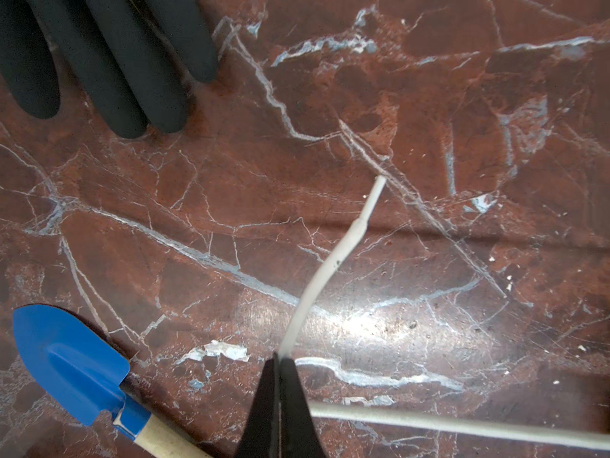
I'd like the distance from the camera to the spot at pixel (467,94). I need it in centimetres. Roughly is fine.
Measured from the camera, the spot at pixel (467,94) is 15 centimetres away.
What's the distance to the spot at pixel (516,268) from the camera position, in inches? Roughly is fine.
The camera is separated from the spot at pixel (516,268) by 7 inches.
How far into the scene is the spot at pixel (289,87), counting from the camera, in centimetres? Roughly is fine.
In this image, the depth of the spot at pixel (289,87) is roughly 14 centimetres.
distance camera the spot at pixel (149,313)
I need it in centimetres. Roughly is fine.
The spot at pixel (149,313) lies at roughly 17 centimetres from the camera.
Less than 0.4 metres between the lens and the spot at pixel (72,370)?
yes
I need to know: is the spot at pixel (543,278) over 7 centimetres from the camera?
yes
